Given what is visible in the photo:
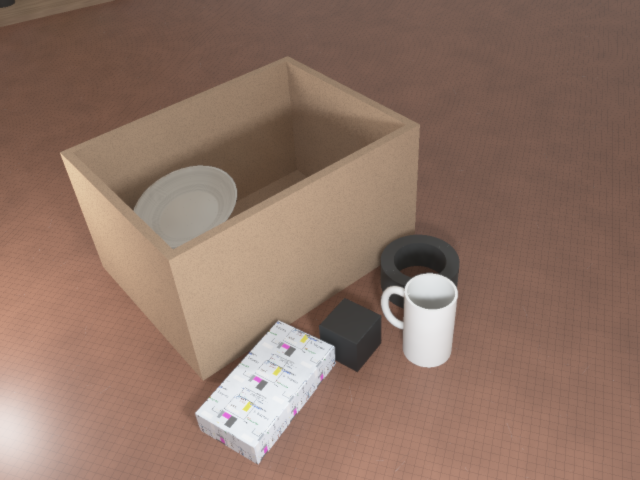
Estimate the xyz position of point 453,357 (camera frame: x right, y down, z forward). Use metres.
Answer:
(0.179, 0.157, 0.894)

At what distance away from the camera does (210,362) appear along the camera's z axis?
34.67 inches

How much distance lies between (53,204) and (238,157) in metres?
0.36

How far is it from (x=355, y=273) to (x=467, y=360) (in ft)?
0.70

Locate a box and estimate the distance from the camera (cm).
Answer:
[266, 391], 82.4 cm

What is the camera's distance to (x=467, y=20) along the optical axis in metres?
1.68

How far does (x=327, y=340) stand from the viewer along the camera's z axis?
883 mm

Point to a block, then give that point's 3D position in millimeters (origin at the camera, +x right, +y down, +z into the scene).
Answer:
(352,333), at (42, 120, 859)

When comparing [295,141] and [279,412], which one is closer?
[279,412]

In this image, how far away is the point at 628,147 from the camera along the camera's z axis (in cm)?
123.1

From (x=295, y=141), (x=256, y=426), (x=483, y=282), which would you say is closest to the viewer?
(x=256, y=426)

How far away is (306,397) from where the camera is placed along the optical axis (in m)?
0.85

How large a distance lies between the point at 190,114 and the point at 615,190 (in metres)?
0.72

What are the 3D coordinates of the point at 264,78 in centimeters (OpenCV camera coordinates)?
(-9.0, -26.1, 107.8)

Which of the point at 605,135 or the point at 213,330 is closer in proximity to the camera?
the point at 213,330

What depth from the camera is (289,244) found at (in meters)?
0.87

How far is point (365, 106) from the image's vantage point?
38.58 inches

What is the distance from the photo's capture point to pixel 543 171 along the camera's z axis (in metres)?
1.19

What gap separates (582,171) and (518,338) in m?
0.42
